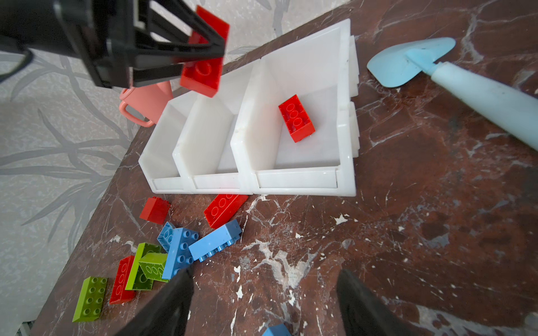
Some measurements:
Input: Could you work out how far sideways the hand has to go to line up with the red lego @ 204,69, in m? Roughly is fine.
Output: 0.05 m to the left
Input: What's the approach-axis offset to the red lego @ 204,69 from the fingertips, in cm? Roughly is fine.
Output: 13 cm
